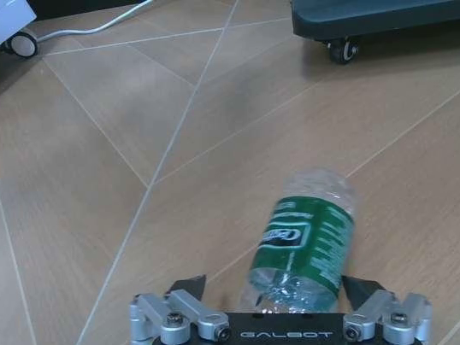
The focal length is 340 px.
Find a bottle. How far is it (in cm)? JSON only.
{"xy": [295, 273], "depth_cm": 18.6}
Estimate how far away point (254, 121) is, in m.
0.390
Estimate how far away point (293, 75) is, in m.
0.439
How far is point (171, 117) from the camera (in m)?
0.431
